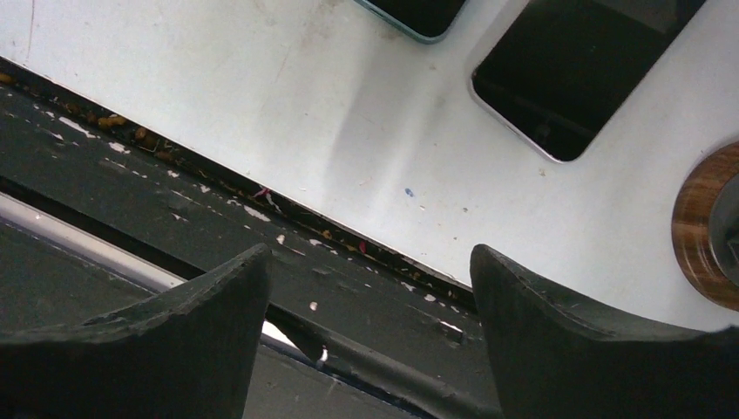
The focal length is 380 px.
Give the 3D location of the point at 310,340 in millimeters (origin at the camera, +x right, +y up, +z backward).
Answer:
(-33, -68, -197)

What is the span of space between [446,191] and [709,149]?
0.143m

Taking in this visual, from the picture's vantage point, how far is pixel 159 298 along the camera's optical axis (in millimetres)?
94

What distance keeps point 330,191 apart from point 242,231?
0.164 feet

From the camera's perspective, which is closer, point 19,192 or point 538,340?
point 538,340

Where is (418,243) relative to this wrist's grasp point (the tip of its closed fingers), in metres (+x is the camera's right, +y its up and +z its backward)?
(0.025, 0.000, -0.049)

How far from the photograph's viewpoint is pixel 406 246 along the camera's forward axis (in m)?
0.198

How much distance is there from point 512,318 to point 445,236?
9.3cm

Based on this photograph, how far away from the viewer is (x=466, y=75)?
0.636 ft

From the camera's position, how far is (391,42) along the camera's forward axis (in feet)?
0.631

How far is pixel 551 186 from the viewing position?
0.649 feet

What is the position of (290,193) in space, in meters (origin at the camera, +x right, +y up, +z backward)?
(-0.043, 0.009, -0.196)

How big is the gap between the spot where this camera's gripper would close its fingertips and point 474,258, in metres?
0.041

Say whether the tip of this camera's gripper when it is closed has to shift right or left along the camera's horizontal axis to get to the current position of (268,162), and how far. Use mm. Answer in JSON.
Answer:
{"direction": "left", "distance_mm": 53}

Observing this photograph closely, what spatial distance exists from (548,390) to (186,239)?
6.95 inches

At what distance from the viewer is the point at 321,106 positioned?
0.193 metres

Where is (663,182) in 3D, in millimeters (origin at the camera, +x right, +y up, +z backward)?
(156, 15, -199)

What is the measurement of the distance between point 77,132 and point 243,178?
0.288 ft

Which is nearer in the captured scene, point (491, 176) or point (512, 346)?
point (512, 346)

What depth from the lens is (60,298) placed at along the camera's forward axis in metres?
0.190

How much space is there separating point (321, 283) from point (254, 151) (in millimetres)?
76

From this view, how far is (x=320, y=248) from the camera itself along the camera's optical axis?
0.195 metres

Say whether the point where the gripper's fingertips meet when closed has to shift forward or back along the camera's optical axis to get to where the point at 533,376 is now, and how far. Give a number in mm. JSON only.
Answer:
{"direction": "back", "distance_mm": 56}

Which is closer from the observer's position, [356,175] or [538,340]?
[538,340]

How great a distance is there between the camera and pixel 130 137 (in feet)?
0.632
